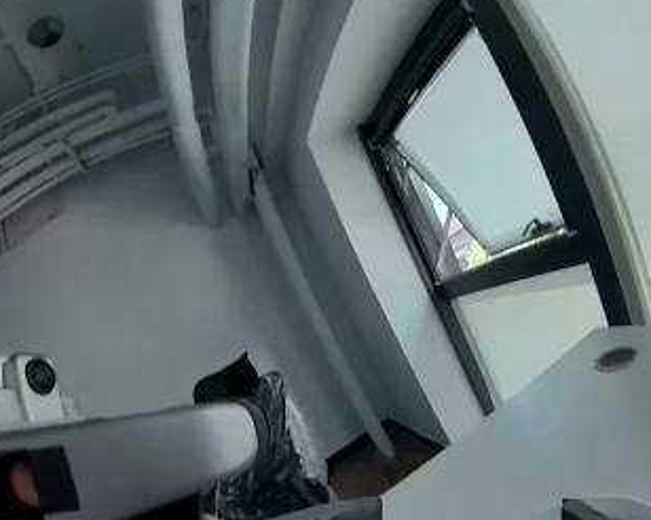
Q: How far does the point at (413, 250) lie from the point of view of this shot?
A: about 1504 mm
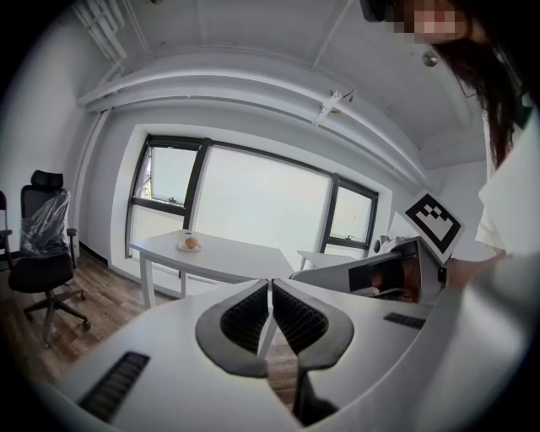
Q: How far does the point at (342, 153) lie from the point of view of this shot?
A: about 1307 mm
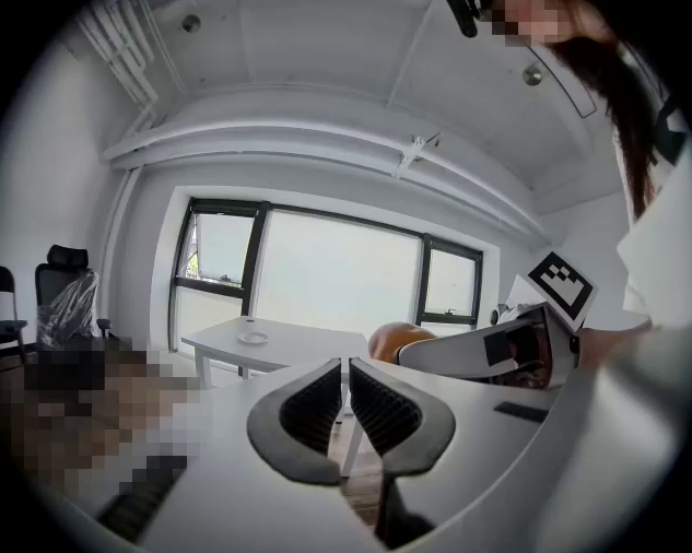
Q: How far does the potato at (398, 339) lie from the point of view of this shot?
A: about 141 mm
